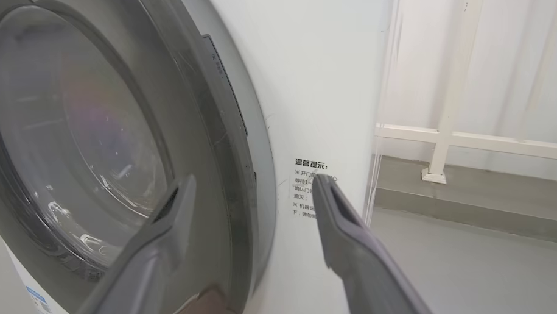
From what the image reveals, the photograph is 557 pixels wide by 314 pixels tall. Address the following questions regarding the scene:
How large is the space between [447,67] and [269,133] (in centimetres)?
94.6

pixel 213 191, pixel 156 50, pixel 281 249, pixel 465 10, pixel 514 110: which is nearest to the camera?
pixel 156 50

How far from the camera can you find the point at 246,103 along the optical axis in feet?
0.580

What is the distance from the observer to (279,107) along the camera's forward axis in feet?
0.624

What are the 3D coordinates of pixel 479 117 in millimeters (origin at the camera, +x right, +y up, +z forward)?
(636, 128, 1002)

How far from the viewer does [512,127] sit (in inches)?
38.79

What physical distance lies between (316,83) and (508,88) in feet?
3.377

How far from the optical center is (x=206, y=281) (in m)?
0.219

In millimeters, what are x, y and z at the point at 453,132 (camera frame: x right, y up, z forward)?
(544, 78, 987)

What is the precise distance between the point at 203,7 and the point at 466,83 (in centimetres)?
102.7

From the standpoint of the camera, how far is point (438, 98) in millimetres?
994

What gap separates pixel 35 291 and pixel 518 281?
3.511 ft

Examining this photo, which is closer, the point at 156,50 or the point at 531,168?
the point at 156,50

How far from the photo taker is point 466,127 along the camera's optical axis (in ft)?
3.366

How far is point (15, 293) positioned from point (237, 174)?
85.2cm

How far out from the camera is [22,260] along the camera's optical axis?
0.380 metres

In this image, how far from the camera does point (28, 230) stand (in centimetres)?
36.6

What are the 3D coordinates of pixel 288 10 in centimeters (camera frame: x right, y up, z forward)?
(0.5, 8.2, 16.3)

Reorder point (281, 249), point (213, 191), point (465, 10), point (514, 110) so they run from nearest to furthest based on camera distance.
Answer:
point (213, 191) < point (281, 249) < point (465, 10) < point (514, 110)

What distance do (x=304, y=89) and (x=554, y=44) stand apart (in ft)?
3.421

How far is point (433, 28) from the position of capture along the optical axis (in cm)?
91.6

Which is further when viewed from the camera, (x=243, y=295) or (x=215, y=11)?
(x=243, y=295)
